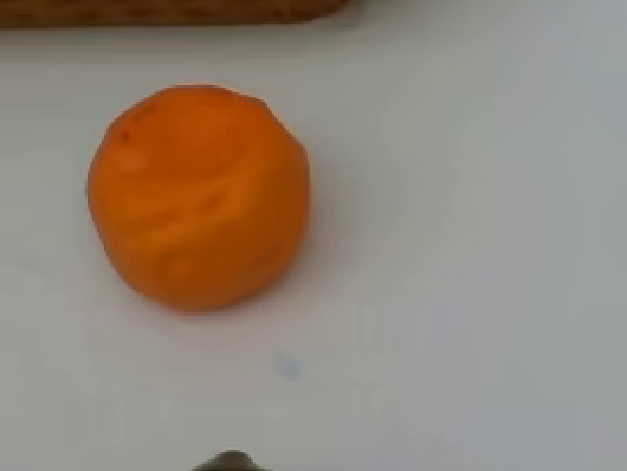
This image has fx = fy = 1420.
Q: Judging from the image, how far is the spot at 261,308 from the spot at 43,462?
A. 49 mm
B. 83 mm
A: B.
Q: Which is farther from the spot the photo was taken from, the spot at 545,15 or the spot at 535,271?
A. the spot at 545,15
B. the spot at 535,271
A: A.
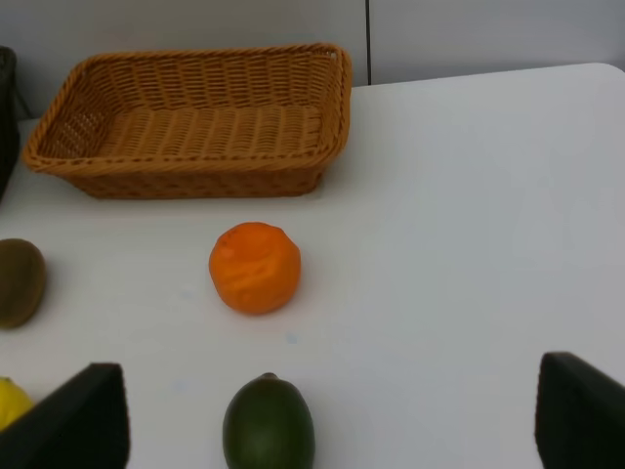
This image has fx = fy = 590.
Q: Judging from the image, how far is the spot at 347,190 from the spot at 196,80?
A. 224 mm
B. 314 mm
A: A.
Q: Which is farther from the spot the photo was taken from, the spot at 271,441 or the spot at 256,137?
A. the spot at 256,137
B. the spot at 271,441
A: A.
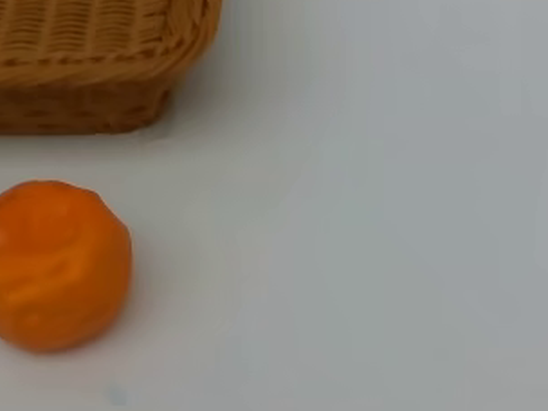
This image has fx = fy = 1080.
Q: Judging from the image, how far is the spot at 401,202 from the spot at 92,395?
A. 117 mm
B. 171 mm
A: B.
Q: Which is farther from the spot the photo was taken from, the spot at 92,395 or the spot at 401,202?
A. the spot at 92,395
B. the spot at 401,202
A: B.
